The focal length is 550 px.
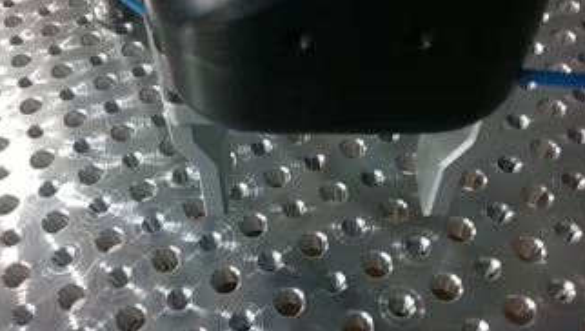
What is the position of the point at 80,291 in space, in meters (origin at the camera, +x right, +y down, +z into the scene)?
(-0.063, 0.037, 0.162)

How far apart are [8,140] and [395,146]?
0.454 ft

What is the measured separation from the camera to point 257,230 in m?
0.178

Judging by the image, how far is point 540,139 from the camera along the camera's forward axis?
0.189 meters

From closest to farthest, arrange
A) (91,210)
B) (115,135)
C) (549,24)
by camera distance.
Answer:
(91,210)
(115,135)
(549,24)

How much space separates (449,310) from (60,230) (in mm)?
122

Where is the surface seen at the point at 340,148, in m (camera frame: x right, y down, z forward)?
(0.017, -0.006, 0.191)

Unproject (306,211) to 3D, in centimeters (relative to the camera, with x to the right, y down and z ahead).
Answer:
(0.4, 1.5, 17.6)

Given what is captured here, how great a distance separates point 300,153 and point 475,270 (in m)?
0.068

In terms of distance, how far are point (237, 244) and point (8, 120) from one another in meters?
0.105

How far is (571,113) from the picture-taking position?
0.196m

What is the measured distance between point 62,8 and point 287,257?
16.1cm

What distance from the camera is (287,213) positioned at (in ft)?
0.583

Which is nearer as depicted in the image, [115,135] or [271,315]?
[271,315]

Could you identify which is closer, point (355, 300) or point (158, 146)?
point (355, 300)

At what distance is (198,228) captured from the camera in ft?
0.571

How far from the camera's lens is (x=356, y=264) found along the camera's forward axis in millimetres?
164

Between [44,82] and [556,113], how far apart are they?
0.631 feet

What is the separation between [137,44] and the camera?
22.9 centimetres

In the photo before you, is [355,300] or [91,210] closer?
[355,300]

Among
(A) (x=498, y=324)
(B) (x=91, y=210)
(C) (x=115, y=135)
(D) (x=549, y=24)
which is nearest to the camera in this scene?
(A) (x=498, y=324)

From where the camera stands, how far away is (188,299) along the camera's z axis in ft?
0.525

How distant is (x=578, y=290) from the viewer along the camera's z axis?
0.512ft
